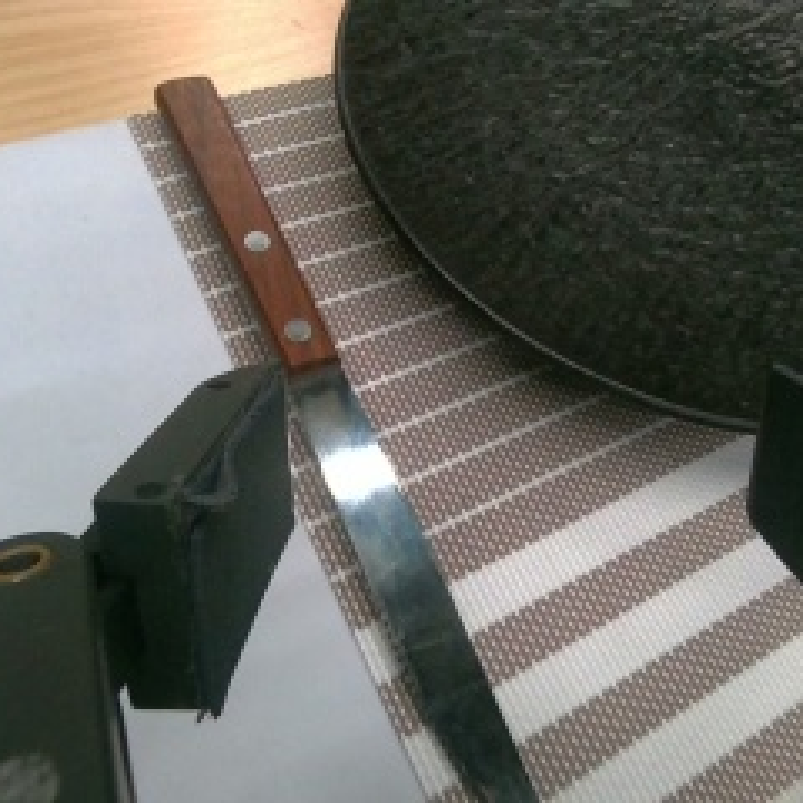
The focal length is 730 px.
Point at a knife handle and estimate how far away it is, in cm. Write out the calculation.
Location: (189, 102)
Opposite edges: (219, 237), (268, 214)
Apparent span = √((268 − 219)² + (237 − 214)²) = 54 px
Real span ≈ 1.3 cm
Distance = focal length × real span / apparent span = 730 × 1.3 / 54 = 17.6 cm
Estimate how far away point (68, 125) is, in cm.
22.1
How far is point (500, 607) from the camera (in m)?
0.16
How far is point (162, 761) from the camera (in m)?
0.13
